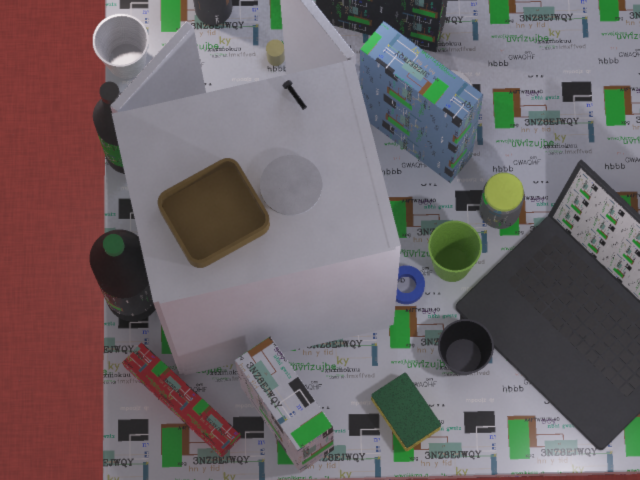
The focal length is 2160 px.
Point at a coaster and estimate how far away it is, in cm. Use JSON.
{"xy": [291, 185], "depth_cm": 301.0}
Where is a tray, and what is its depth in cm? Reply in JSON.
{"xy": [213, 212], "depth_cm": 300.2}
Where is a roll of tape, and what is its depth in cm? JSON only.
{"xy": [416, 291], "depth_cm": 344.5}
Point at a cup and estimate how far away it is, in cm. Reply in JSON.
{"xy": [454, 250], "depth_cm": 347.8}
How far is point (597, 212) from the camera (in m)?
3.356
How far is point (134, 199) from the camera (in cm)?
301.1
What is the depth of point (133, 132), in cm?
303.7
